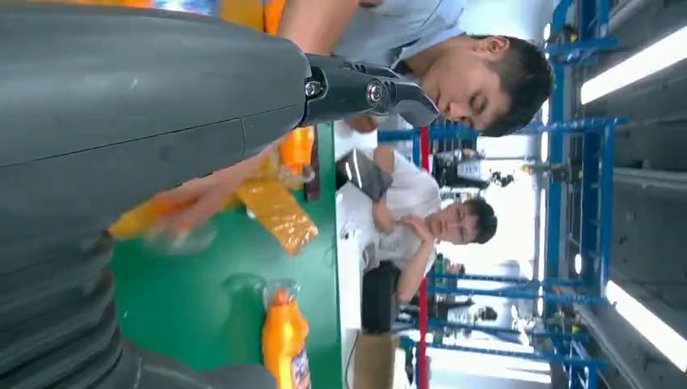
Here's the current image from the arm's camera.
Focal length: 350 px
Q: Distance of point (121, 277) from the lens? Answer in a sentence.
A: Measured from the camera, point (121, 277) is 0.340 metres away.
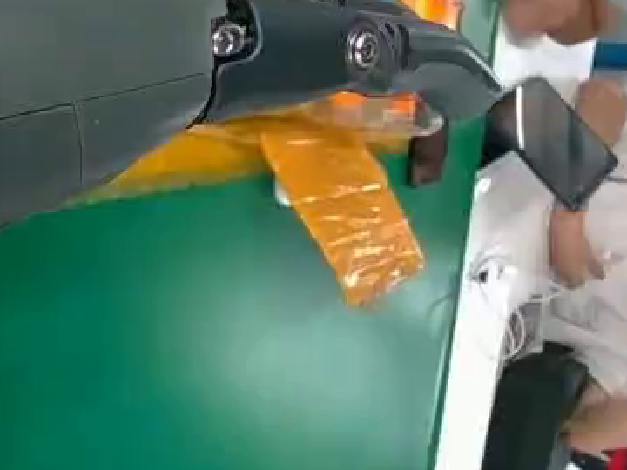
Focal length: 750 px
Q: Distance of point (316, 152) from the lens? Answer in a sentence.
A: Measured from the camera, point (316, 152) is 0.482 metres away.
